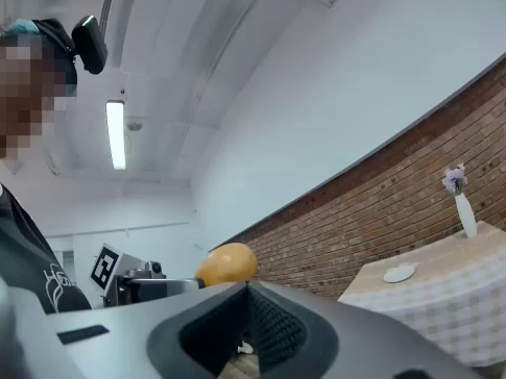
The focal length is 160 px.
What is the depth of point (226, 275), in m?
0.159
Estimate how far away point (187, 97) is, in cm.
186.6
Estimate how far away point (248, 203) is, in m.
1.939
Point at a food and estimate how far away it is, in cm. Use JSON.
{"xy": [225, 263], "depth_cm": 16.6}
